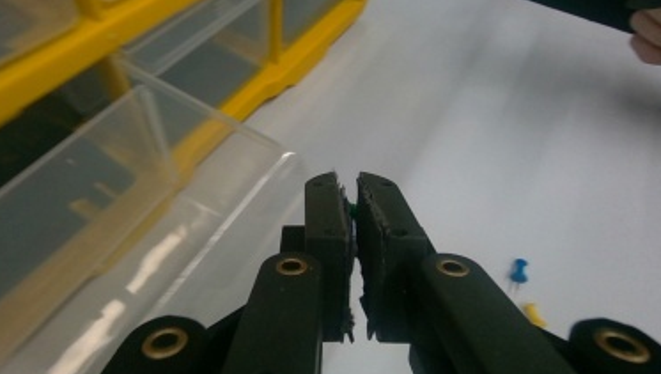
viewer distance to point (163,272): 20.8cm
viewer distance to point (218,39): 21.9cm
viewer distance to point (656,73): 37.7cm
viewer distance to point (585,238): 25.9cm
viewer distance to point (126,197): 18.0cm
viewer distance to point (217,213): 23.2cm
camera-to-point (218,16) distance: 18.9cm
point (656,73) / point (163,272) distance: 46.4cm
